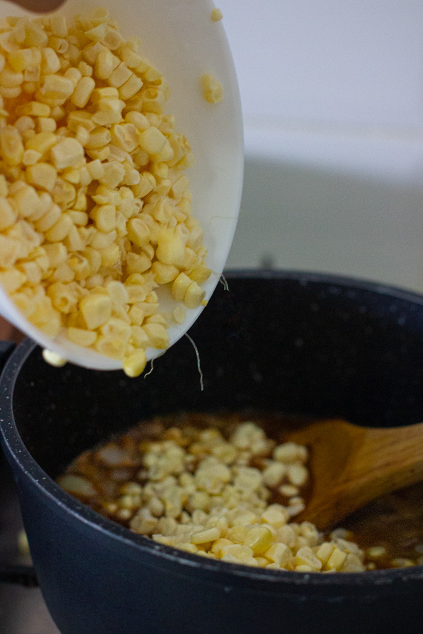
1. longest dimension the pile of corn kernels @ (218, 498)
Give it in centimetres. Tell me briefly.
Maybe 13.5 cm.
